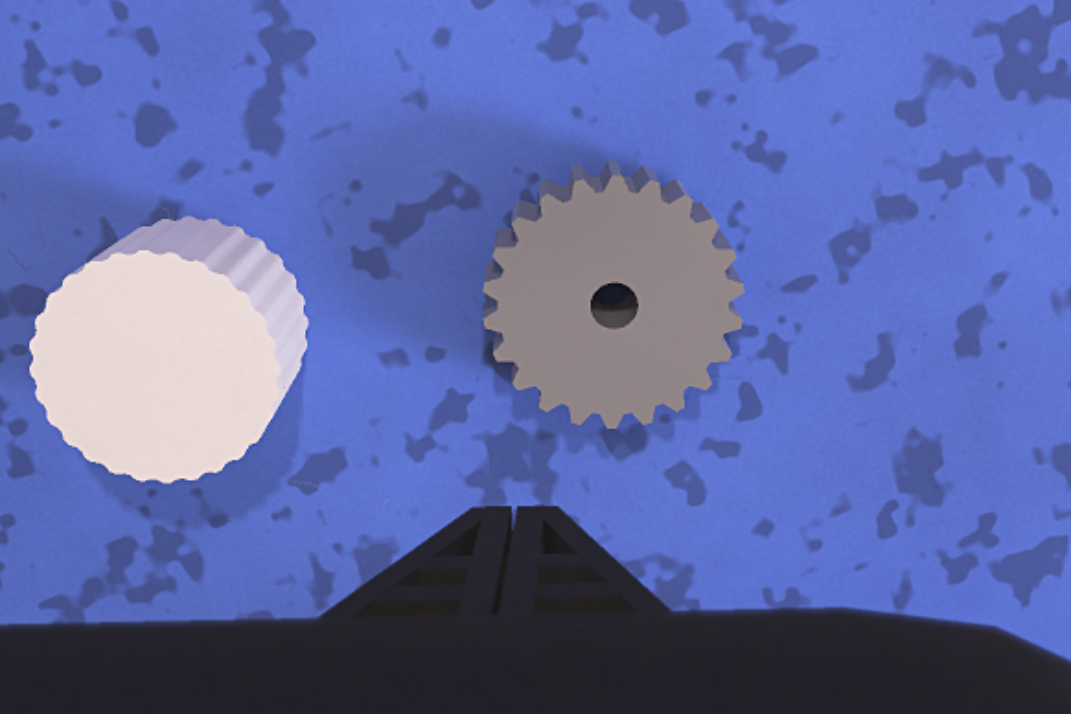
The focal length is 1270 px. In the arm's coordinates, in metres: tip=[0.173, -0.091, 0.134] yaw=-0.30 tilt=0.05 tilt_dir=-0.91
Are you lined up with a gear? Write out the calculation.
Gear: at (626, 333)
Going straight down, the gripper lands at: (521, 339)
Gap right in the image ≈ 0.018 m
Gap up in the image ≈ 0.000 m
Image right, in the arm's axes = (cos(yaw), sin(yaw)) = (cos(-0.30), sin(-0.30)) = (0.955, -0.296)
Image up, in the arm's axes = (-sin(yaw), cos(yaw)) = (0.296, 0.955)
Move = gap right × image right + gap up × image up = 0.018 × (0.955, -0.296) + 0.000 × (0.296, 0.955) = (0.017, -0.005) m
New position = tip + move = (0.173, -0.091) + (0.017, -0.005) = (0.190, -0.096) m
Length of the move = √(0.017² + (-0.005)²) = 0.018 m
Lined up (within 0.02 m)? 0.018 < 0.02, so yes
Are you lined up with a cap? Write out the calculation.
Cap: at (170, 350)
Going straight down, the gripper lands at: (521, 339)
Gap right in the image ≈ -0.055 m
Gap up in the image ≈ 0.003 m
Image right, in the arm's axes = (cos(yaw), sin(yaw)) = (cos(-0.30), sin(-0.30)) = (0.955, -0.296)
Image up, in the arm's axes = (-sin(yaw), cos(yaw)) = (0.296, 0.955)
Move = gap right × image right + gap up × image up = -0.055 × (0.955, -0.296) + 0.003 × (0.296, 0.955) = (-0.052, 0.019) m
New position = tip + move = (0.173, -0.091) + (-0.052, 0.019) = (0.121, -0.072) m
Length of the move = √((-0.052)² + 0.019²) = 0.055 m
Lined up (within 0.02 m)? 0.055 ≥ 0.02, so no
